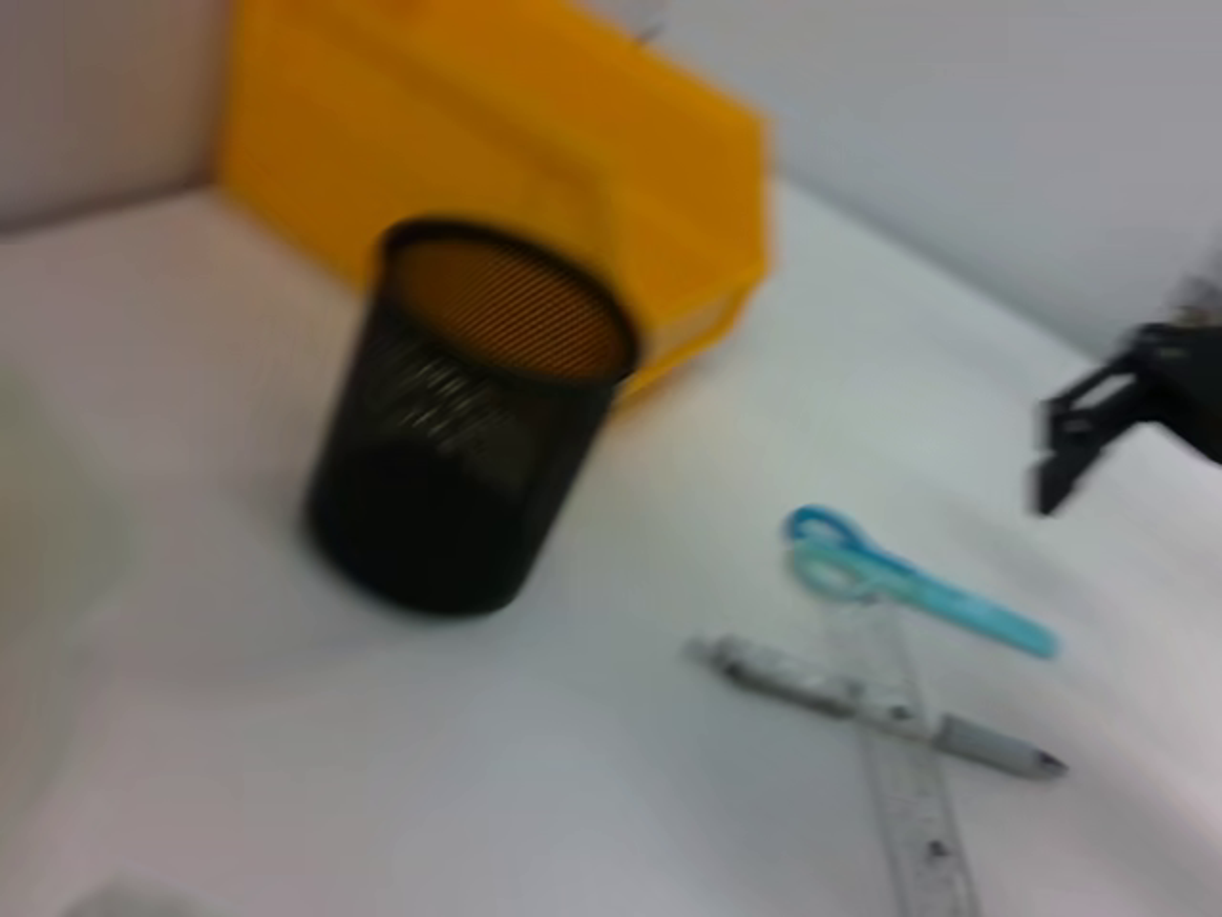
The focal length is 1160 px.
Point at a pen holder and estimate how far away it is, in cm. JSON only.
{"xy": [470, 419], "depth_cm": 31.9}
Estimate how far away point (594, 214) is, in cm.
41.5
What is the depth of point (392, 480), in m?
0.337
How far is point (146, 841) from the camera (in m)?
0.275
